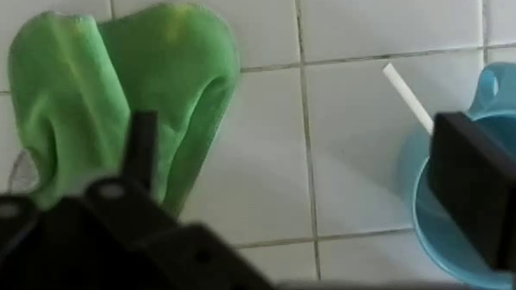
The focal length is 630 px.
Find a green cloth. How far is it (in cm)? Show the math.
Pixel: (154, 61)
Edge pixels: (14, 109), (225, 109)
Size in pixels = 225 − 14 = 211 px
Real size ≈ 12.7 cm
Depth = focal length × real size / size in pixels = 630 × 12.7 / 211 = 37.9 cm
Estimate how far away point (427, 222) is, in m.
0.373
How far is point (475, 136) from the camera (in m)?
0.144
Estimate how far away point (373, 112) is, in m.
0.392
